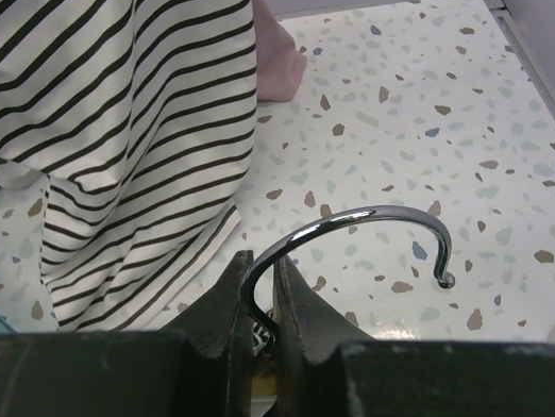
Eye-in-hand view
Query: is the point at (x=3, y=262) behind the point at (x=225, y=109) depth-wise
True or false?
Result: true
Query: Tell me how far into the scene the point at (x=322, y=197) sits, measured from the camera. I need it in centimeters. A rough figure will do. Number only.
Result: 46
Query: If you measured from the camera, would the point at (x=136, y=202) or the point at (x=98, y=124) be closer?
Result: point at (x=98, y=124)
Query: Depth reading at the point at (x=413, y=318) in centimeters? A rough figure will do. Number only.
Result: 40
Query: How far away does the point at (x=397, y=201) sit from the point where this was shot in centimeters? A rough figure will do. Number only.
Result: 46
Query: If you stretched a string from the point at (x=397, y=201) straight to the point at (x=225, y=109), how long would it be in centimeters? A rough figure will do. Number only.
Result: 21
